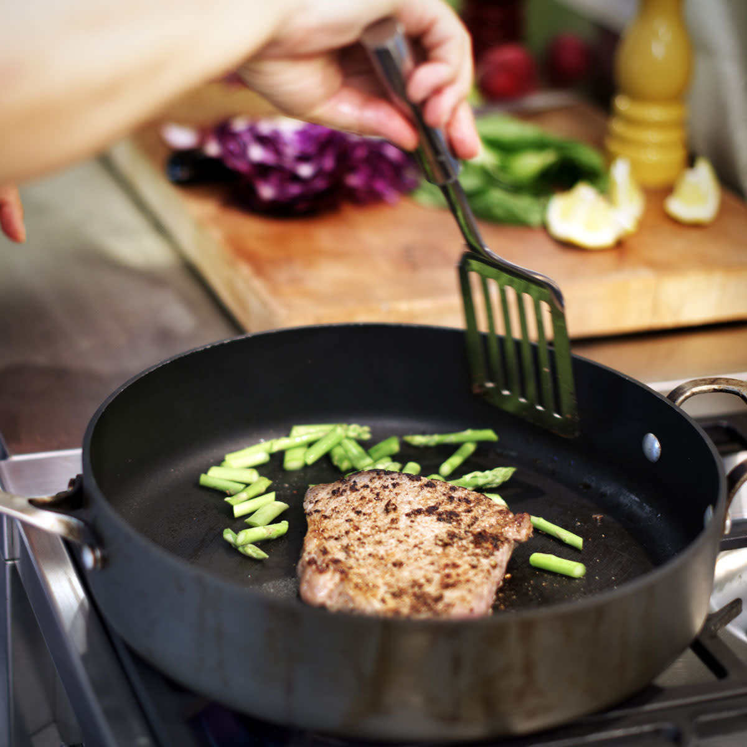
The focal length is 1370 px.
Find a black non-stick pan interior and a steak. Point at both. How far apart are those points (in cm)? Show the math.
Black non-stick pan interior: pixel (396, 401), depth ≈ 78.4 cm
Steak: pixel (406, 548), depth ≈ 64.2 cm
Gap across the image ≈ 6.6 cm
Depth gap = 78.4 - 64.2 = 14.2 cm
Distance = √(gap across the image² + depth gap²) = √(6.6² + 14.2²) = 15.7 cm
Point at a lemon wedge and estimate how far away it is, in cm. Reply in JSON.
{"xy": [626, 194], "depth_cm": 97.6}
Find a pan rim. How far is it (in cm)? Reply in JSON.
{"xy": [404, 622], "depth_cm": 52.5}
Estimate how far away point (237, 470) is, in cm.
72.2
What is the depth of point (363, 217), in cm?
101.3
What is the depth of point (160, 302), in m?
0.946
